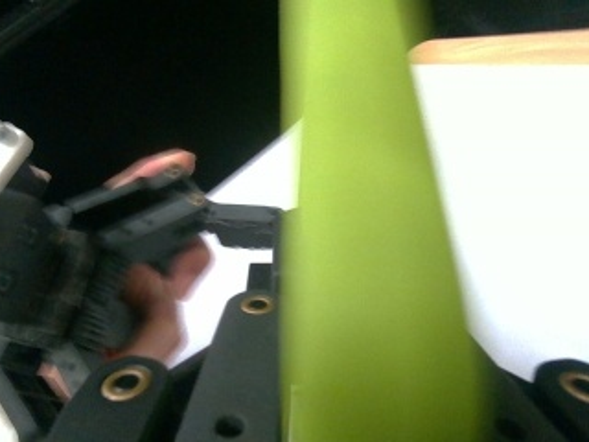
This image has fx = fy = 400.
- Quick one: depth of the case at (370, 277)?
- About 6.1 centimeters.
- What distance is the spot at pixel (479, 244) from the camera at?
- About 29.4 centimeters.
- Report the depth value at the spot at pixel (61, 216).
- About 16.9 centimeters.
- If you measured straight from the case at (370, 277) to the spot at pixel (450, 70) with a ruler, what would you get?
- About 50.6 centimeters.
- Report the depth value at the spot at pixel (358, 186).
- About 6.7 centimeters.
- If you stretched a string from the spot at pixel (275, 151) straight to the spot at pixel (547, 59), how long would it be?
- About 33.3 centimeters.
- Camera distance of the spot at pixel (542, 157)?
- About 32.5 centimeters.
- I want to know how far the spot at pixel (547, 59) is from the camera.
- About 44.3 centimeters.
